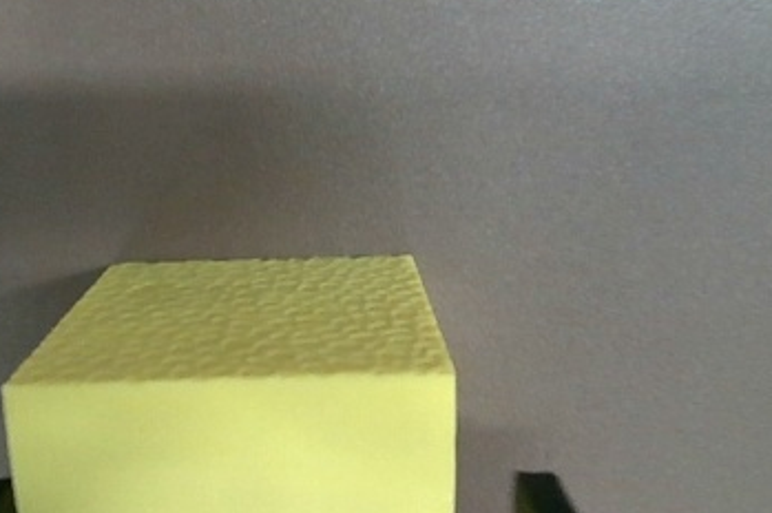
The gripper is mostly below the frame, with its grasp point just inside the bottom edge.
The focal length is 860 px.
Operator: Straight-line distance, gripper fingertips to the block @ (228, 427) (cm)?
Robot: 5.9
